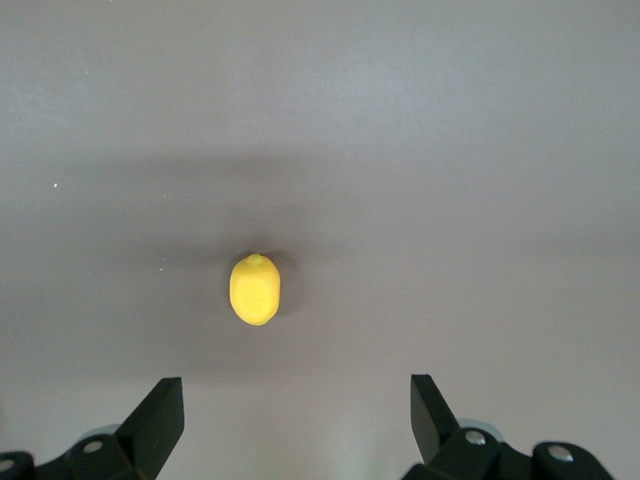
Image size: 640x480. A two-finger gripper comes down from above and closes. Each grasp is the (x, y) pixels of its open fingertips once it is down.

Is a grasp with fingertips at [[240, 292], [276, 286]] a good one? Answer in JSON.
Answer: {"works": false, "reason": "too_narrow"}

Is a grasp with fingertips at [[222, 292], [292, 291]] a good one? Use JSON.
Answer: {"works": true}

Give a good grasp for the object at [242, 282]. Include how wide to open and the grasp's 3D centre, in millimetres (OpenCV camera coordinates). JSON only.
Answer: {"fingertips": [[226, 287], [289, 287]], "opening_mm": 78, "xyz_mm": [-80, 57, 480]}

